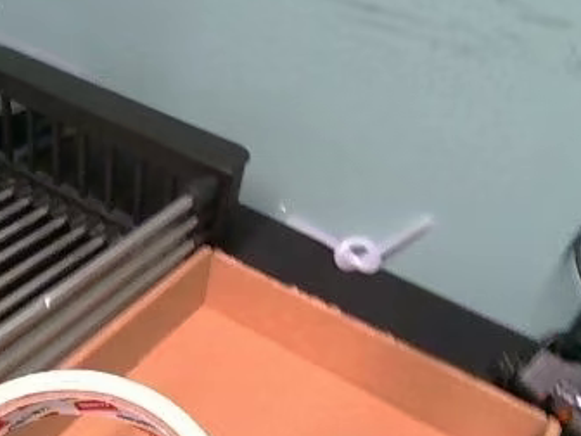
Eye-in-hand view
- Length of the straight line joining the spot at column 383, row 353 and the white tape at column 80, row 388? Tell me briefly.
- About 0.21 meters, straight-line.
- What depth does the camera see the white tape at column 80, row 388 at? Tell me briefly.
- It's roughly 0.18 meters from the lens.
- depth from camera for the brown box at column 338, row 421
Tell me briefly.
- Close to 0.35 meters.
